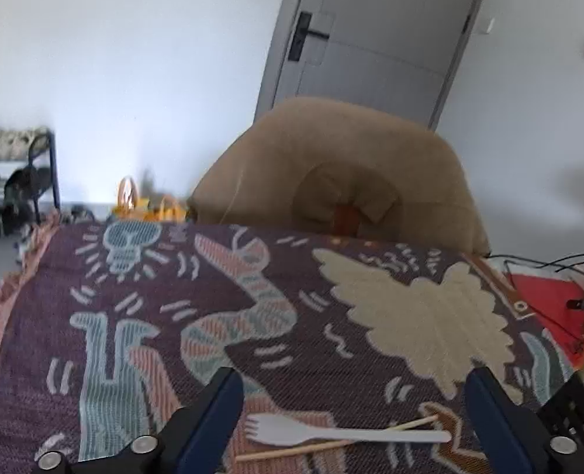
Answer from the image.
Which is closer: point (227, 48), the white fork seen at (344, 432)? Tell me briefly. That's the white fork seen at (344, 432).
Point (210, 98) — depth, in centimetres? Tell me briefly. 150.7 centimeters, roughly.
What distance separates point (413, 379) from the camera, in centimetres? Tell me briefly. 32.1 centimeters or so.
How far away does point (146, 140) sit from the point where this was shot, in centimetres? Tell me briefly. 157.0 centimeters, roughly.
